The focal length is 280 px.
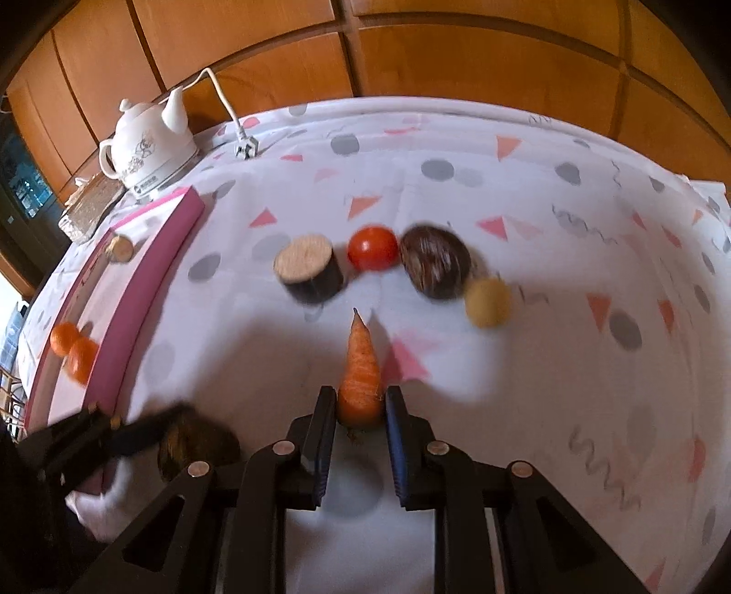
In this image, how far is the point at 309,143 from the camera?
26.3 centimetres

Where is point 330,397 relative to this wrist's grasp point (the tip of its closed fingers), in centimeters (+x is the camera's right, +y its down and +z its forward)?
(-1.3, -0.5, -1.9)

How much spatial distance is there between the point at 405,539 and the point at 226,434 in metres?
0.093

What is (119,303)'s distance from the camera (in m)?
0.150

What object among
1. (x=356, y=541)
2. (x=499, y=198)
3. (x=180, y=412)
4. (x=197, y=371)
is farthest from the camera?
(x=499, y=198)

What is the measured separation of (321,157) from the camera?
0.255m

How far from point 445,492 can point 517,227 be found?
0.187m

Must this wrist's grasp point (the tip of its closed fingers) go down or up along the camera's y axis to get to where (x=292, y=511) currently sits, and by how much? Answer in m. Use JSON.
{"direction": "down", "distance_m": 0.049}

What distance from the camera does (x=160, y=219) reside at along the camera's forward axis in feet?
0.854

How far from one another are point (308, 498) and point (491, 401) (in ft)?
0.308

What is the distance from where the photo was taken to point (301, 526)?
97mm

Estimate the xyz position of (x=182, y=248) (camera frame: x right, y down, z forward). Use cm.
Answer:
(-16.2, -6.5, 21.7)

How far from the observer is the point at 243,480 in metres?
0.062

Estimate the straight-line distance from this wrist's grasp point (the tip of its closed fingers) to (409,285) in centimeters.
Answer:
7.0

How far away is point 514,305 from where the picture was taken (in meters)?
0.144

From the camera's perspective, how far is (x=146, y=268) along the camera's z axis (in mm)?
178

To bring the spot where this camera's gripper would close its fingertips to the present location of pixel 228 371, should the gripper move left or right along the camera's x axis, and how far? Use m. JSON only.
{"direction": "left", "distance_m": 0.075}

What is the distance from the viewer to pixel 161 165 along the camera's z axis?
31.5 centimetres

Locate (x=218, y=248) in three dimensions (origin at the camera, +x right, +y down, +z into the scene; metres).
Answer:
(-0.116, -0.057, 0.205)

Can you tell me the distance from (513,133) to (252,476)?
1.260 ft

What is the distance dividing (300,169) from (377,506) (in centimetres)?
28.1

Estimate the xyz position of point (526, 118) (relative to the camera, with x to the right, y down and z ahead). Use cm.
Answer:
(22.0, -26.5, 25.0)

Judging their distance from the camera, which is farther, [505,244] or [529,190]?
[529,190]

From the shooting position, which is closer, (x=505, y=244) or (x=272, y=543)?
(x=272, y=543)

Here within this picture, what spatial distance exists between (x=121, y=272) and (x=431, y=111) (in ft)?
1.417

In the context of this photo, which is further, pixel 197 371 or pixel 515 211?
pixel 515 211

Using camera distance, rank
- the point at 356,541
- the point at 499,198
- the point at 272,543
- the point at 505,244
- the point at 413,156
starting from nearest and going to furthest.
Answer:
the point at 272,543, the point at 356,541, the point at 505,244, the point at 499,198, the point at 413,156
